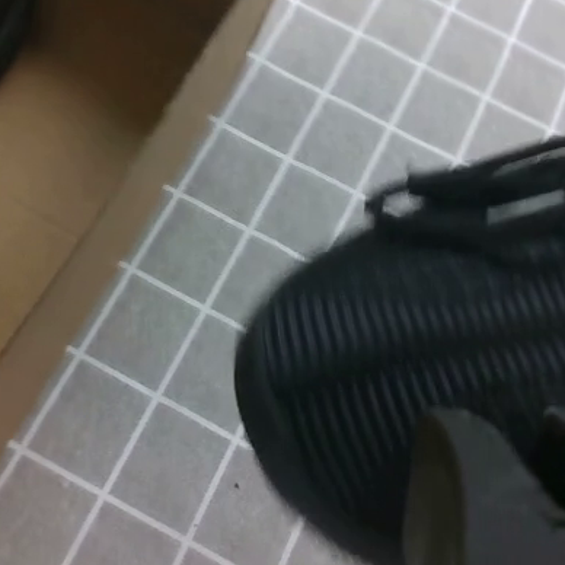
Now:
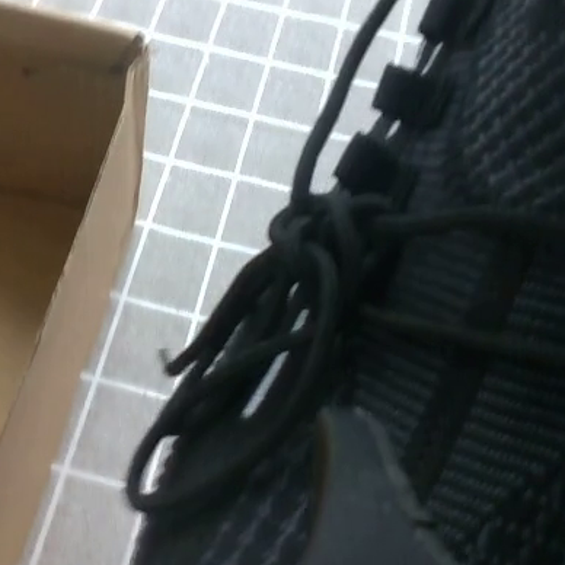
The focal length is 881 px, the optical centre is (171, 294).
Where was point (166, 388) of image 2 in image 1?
[246, 218]
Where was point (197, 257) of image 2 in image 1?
[302, 102]
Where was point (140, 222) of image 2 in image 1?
[253, 54]
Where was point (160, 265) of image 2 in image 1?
[263, 102]
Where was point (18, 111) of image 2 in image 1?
out of view
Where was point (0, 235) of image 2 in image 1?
[113, 31]
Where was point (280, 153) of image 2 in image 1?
[408, 19]
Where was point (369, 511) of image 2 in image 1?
on the gripper
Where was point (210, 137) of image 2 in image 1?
out of view
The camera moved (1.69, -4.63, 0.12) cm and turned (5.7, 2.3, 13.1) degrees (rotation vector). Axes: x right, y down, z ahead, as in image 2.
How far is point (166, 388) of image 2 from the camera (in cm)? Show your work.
In image 1: (246, 218)
Lens distortion: small
Corrected for the turn = (246, 218) rotated by (-5.7, -2.3, -13.1) degrees = (201, 294)
Parallax in y = 294 − 388 = -94 px
Pixels from centre = 294 − 294 = 0 px
Depth = (focal length × move down − pixels from centre × move ahead) / parallax = (881 × (-4.63) − 0 × 0.12) / (-94) = (-4079.03 − 0) / (-94) = -4079.03 / (-94) = 43.4 cm
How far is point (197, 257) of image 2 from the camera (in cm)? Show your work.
In image 1: (302, 102)
Lens distortion: small
Corrected for the turn = (302, 102) rotated by (-5.7, -2.3, -13.1) degrees = (228, 172)
Parallax in y = 172 − 257 = -85 px
Pixels from centre = 172 − 294 = -122 px
Depth = (focal length × move down − pixels from centre × move ahead) / parallax = (881 × (-4.63) − (-122) × 0.12) / (-85) = (-4079.03 − (-14.64)) / (-85) = -4064.39 / (-85) = 47.8 cm
